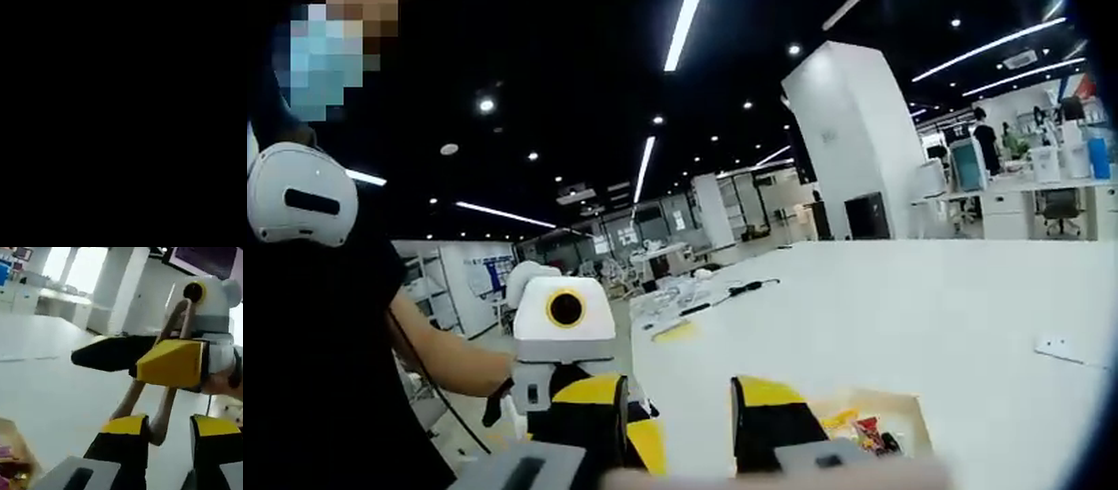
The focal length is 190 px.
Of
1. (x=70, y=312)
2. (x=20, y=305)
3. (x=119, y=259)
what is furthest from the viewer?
(x=119, y=259)

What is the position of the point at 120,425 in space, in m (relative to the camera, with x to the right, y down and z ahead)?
(-0.002, 0.031, 0.100)

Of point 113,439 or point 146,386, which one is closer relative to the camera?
point 113,439

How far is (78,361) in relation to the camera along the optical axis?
0.116m

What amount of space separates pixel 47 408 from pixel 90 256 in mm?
5937

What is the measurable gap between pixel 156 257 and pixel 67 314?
140.59 inches

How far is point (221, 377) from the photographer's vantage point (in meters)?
0.207

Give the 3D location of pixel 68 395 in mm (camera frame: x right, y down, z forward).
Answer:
(-147, 75, 499)

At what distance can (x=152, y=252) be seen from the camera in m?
4.748

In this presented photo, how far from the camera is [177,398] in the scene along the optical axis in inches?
26.39

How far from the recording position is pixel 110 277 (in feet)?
14.261

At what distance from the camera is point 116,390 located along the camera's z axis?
0.609 metres

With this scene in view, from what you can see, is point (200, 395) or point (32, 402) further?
point (200, 395)

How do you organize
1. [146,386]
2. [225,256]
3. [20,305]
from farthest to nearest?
[20,305] > [225,256] > [146,386]

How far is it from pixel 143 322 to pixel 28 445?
5327 mm

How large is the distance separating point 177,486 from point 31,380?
43.7 cm

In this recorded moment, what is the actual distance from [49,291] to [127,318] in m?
2.890

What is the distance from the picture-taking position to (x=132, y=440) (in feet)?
0.285

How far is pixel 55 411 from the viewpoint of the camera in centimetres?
42.0

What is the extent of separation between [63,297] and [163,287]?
10.175ft

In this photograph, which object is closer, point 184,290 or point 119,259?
point 184,290

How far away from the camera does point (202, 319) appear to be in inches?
6.56

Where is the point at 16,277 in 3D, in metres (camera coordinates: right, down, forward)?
(-2.437, -1.762, 3.318)
